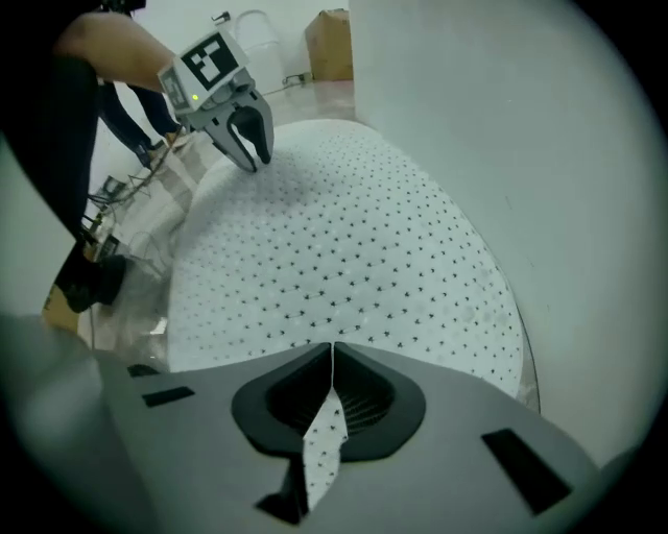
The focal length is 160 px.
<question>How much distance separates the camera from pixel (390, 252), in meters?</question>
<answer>Pixel (390, 252) sits about 0.143 meters away.</answer>
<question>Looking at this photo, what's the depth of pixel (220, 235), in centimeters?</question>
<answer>Pixel (220, 235) sits about 18.0 centimeters away.</answer>
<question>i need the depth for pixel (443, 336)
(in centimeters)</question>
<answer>10.9 centimeters from the camera.</answer>
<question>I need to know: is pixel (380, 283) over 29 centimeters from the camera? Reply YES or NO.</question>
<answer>NO.</answer>
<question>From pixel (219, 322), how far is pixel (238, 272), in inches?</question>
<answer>Around 2.2 inches.</answer>
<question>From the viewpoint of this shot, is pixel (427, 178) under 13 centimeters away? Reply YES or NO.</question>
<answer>NO.</answer>
